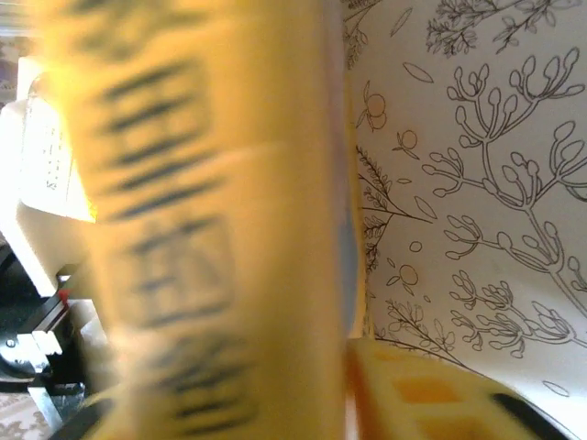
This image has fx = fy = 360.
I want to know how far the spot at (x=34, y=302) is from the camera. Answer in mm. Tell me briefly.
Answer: Roughly 141 millimeters.
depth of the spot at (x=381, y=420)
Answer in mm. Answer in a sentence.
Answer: It's 57 millimeters away.
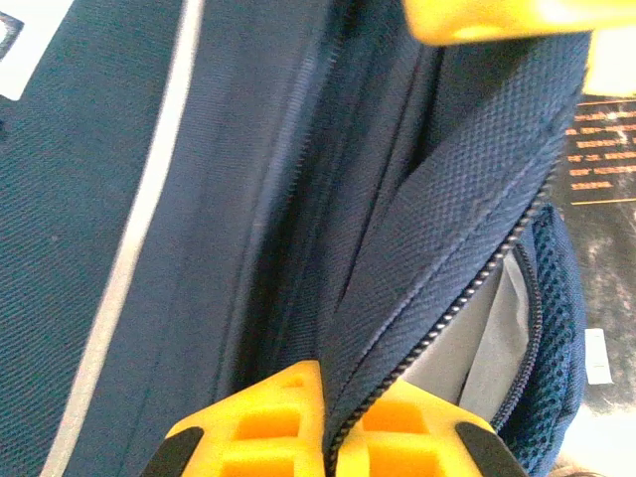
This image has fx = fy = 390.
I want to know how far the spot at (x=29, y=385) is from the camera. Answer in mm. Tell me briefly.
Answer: Roughly 153 millimeters.
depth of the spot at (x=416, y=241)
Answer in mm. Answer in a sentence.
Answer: It's 63 millimeters away.
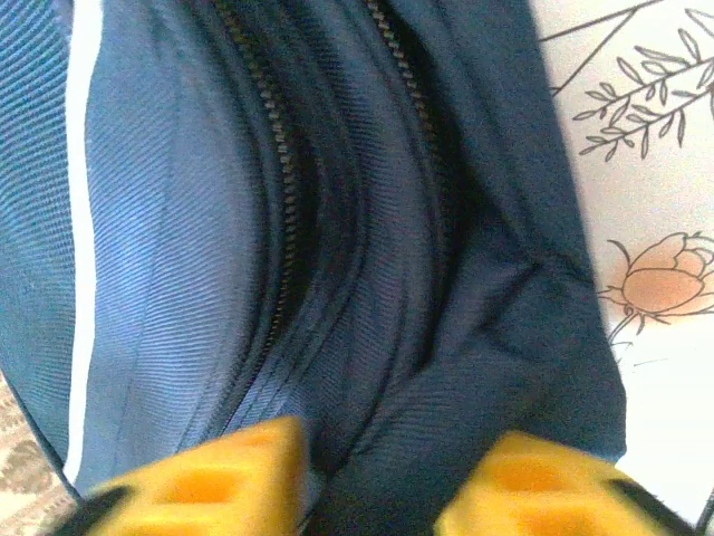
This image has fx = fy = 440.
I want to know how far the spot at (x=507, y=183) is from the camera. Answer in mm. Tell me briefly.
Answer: Roughly 82 millimeters.
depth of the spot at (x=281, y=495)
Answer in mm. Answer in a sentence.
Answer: It's 65 millimeters away.
